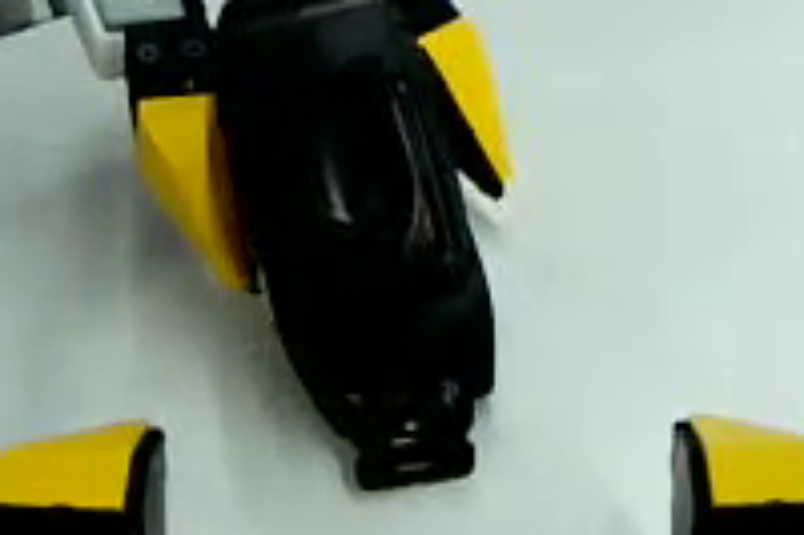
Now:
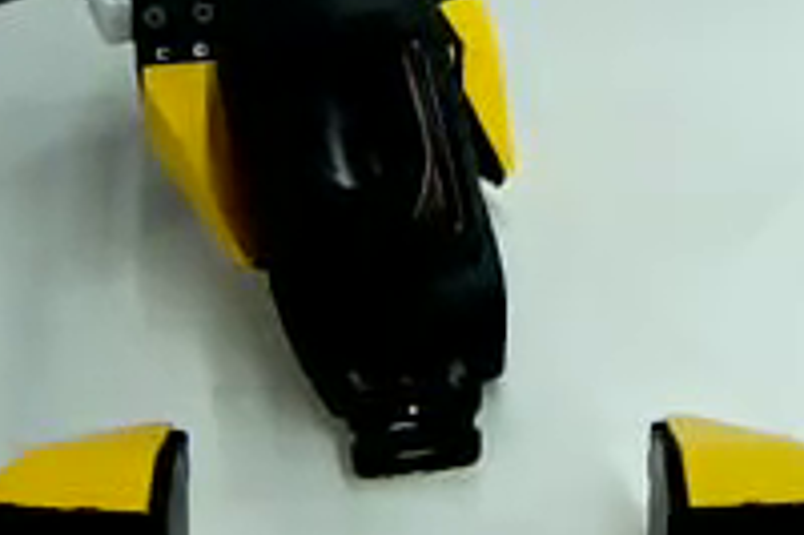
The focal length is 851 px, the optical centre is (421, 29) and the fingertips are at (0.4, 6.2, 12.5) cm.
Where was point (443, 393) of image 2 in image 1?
[438, 410]
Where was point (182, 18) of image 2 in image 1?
[174, 54]
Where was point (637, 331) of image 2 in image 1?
[625, 345]
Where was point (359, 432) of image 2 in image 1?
[362, 449]
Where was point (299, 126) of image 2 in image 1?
[295, 162]
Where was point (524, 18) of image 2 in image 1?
[515, 39]
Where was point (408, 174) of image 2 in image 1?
[399, 209]
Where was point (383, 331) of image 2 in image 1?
[379, 353]
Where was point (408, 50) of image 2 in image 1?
[395, 92]
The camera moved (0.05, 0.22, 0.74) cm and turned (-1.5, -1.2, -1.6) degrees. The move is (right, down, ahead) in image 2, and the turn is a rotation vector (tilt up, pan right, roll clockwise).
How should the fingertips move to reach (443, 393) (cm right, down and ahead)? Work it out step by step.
Match in image 1: (438, 410)
Lens distortion: too large to triangulate
Depth by eye: about 14.8 cm
Right of the camera: about 0.4 cm
Down from the camera: about 6.8 cm
Offset = (right, down, depth) - fingertips = (0.4, 6.8, 14.8) - (0.4, 6.2, 12.5) = (0.0, 0.6, 2.3) cm
Between the fingers? no
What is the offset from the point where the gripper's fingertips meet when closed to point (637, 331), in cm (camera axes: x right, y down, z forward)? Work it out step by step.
Match in image 1: (625, 345)
Lens distortion: too large to triangulate
Depth by eye: about 16.8 cm
Right of the camera: about 4.6 cm
Down from the camera: about 6.4 cm
Offset = (right, down, depth) - fingertips = (4.6, 6.4, 16.8) - (0.4, 6.2, 12.5) = (4.2, 0.2, 4.3) cm
Between the fingers? no
